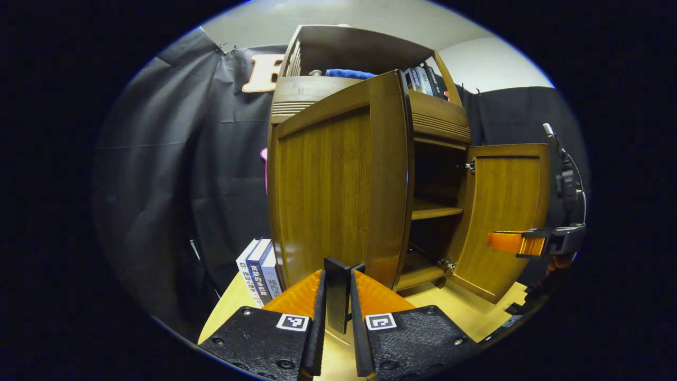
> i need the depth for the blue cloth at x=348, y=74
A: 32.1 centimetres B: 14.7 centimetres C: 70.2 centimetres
A: 32.1 centimetres
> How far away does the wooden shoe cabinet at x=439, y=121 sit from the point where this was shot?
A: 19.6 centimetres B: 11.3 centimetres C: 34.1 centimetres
C: 34.1 centimetres
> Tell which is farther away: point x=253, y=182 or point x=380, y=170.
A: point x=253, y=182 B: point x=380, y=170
A: point x=253, y=182
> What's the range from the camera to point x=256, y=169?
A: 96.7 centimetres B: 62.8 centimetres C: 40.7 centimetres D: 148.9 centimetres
B: 62.8 centimetres
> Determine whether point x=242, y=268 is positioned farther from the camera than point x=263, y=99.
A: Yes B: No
B: No
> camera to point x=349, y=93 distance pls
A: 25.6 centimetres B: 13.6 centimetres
B: 13.6 centimetres
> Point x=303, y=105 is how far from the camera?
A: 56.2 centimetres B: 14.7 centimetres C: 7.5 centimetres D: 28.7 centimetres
D: 28.7 centimetres
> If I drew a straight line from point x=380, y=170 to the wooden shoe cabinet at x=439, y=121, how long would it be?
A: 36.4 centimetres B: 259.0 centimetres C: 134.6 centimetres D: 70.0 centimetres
A: 36.4 centimetres
